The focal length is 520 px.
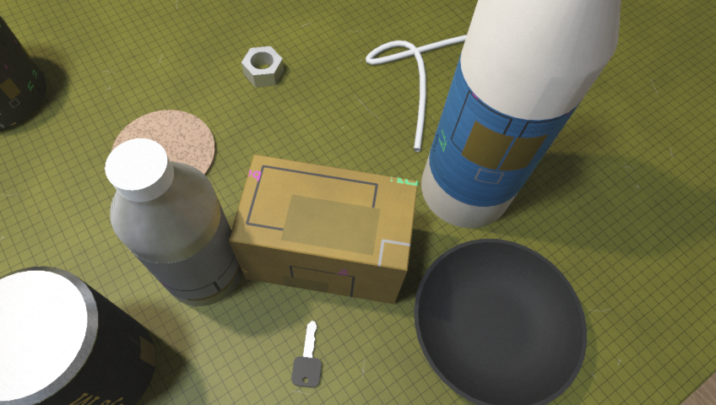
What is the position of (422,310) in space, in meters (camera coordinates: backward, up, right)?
(-0.373, -0.077, 0.046)

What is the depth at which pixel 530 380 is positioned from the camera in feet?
1.194

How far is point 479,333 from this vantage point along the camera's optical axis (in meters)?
0.384

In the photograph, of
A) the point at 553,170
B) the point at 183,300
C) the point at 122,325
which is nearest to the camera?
the point at 122,325

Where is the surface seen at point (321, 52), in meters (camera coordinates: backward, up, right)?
(-0.503, 0.144, -0.035)

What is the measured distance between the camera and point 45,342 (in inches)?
10.42

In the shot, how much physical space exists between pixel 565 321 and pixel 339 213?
0.605ft

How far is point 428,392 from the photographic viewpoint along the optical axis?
0.367 metres

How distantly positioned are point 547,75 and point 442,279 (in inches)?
7.13

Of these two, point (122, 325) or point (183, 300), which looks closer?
point (122, 325)

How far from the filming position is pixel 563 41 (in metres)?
0.248

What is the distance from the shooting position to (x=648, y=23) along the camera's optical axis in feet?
1.776

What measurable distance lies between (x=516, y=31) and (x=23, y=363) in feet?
0.963

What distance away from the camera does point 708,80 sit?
51.0 cm

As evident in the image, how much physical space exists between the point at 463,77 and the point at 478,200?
10.9 cm

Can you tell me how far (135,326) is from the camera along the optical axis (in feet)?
1.116

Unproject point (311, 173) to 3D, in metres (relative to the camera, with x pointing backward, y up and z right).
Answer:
(-0.353, 0.020, -0.031)

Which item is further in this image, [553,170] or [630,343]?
[553,170]

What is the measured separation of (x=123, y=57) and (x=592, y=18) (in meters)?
0.413

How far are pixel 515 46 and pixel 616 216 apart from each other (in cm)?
24.4

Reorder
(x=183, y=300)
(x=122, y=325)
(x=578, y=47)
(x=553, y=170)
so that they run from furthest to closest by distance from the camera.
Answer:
(x=553, y=170) → (x=183, y=300) → (x=122, y=325) → (x=578, y=47)

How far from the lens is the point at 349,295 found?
39.3 centimetres

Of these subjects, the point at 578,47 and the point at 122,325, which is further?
the point at 122,325
